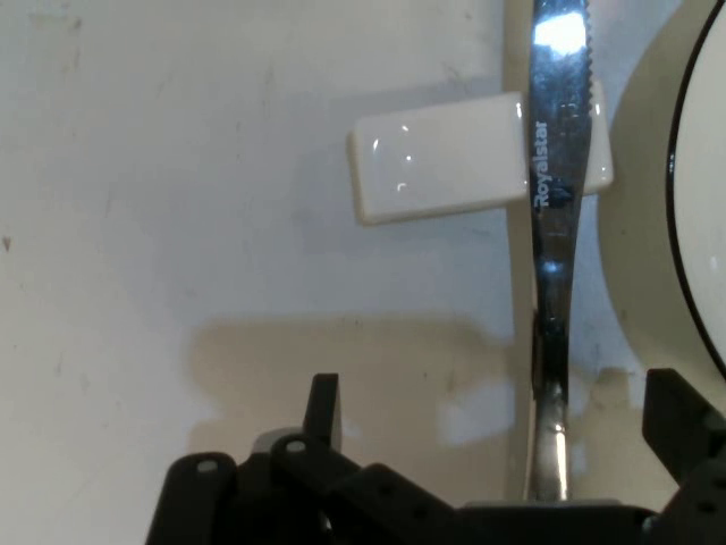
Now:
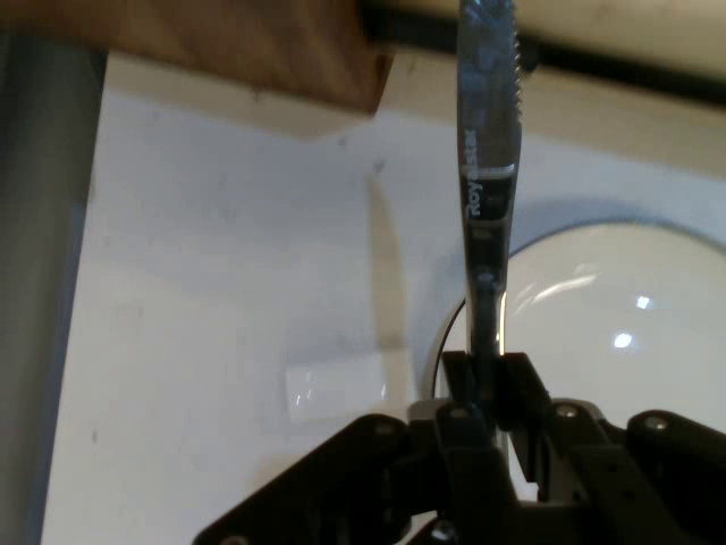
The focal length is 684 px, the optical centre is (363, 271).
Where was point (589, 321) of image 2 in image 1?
out of view
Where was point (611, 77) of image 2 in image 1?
out of view
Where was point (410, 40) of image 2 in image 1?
out of view
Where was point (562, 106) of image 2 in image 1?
out of view
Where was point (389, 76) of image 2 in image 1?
out of view
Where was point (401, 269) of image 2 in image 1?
out of view
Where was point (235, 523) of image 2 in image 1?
on the gripper
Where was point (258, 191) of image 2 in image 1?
out of view
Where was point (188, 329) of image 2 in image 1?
[172, 61]
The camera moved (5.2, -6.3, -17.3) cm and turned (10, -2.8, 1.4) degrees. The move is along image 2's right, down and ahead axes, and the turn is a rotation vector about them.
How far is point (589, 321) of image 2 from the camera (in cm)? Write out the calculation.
Same point in image 1: out of view, so can't triangulate
Depth by eye ≈ 37.5 cm
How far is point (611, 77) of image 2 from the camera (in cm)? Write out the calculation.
Same point in image 1: out of view, so can't triangulate
Depth by eye ≈ 36.3 cm
